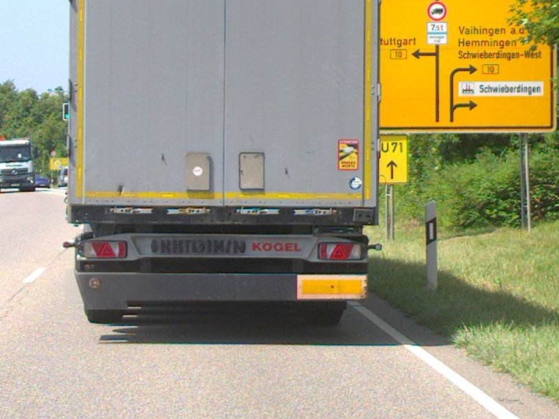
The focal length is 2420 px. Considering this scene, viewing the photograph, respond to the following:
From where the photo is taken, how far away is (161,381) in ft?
55.2

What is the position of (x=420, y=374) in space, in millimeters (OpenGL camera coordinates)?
(1031, -1200, -17791)

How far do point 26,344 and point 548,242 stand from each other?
1991cm

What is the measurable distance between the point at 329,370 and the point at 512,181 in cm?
2849

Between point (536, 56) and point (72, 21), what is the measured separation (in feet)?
84.6

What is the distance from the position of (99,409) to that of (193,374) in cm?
256

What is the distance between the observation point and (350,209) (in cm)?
1910

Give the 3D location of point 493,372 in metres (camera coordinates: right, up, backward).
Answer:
(1.57, -1.20, -17.87)

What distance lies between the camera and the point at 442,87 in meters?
44.0

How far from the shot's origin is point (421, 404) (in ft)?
50.8

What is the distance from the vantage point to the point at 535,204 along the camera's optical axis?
4610cm

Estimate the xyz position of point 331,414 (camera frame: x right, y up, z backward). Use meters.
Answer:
(0.31, -1.24, -14.79)

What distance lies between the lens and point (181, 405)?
15.1 meters

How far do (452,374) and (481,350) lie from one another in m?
2.06

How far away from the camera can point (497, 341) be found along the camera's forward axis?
19.8 m

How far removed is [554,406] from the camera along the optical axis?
15.5 metres

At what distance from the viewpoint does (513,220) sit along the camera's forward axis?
46104 mm

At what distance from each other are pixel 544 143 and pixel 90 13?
98.7 ft
